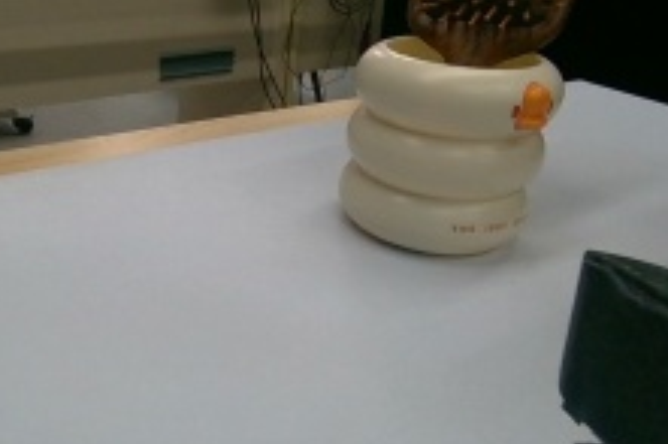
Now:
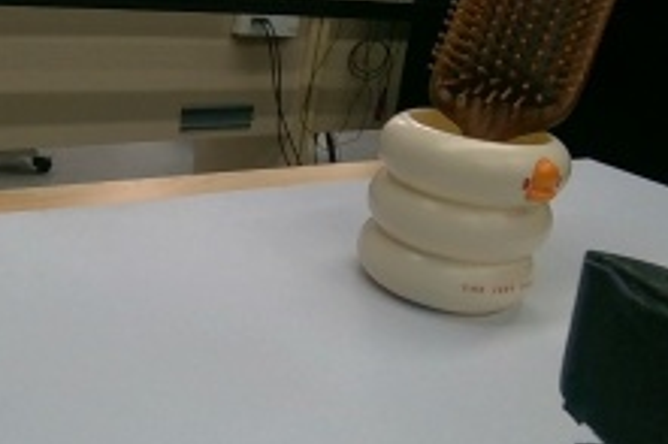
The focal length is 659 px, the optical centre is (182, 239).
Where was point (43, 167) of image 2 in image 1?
[25, 128]
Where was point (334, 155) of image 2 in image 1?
[319, 94]
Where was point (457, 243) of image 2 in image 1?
[444, 181]
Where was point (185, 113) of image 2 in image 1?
[164, 61]
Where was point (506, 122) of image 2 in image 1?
[491, 45]
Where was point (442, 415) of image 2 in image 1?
[434, 368]
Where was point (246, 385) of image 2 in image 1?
[223, 351]
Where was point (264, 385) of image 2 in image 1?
[242, 349]
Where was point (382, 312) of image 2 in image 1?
[368, 260]
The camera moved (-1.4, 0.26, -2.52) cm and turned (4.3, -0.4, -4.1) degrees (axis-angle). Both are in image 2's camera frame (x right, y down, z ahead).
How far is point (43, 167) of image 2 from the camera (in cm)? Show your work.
Same point in image 1: (25, 128)
Lens distortion: small
Without the rotation = (25, 128) rotated by (-4.3, 0.4, 4.1) degrees = (38, 168)
Disparity in x = 38 - 43 = -5 px, too small to triangulate
Depth ≈ 225.8 cm
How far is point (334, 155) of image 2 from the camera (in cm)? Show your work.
Same point in image 1: (319, 94)
Lens distortion: small
Without the rotation = (319, 94) rotated by (-4.3, 0.4, 4.1) degrees = (330, 155)
Disparity in x = 330 - 334 = -4 px, too small to triangulate
Depth ≈ 186.9 cm
